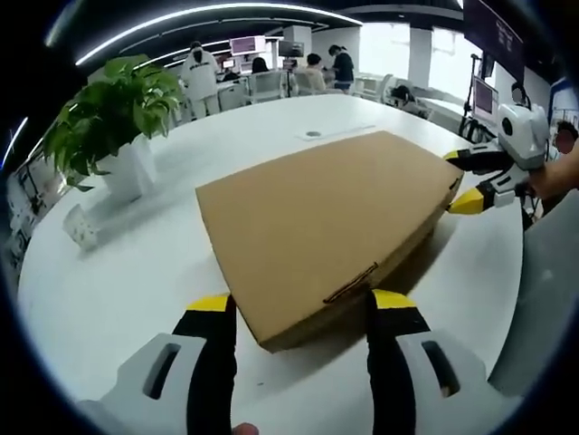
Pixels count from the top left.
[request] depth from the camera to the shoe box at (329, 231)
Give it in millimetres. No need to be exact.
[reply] Roughly 121 mm.
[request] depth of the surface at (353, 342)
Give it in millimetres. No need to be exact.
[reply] Roughly 145 mm.
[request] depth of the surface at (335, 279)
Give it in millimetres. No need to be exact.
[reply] Roughly 96 mm.
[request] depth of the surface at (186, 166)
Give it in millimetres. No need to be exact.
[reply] Roughly 405 mm.
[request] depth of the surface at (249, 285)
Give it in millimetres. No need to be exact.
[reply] Roughly 95 mm.
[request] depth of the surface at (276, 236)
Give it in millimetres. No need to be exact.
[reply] Roughly 120 mm.
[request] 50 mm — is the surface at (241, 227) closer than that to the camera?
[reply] No
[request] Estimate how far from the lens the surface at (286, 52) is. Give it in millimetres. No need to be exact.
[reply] Roughly 2758 mm from the viewpoint.
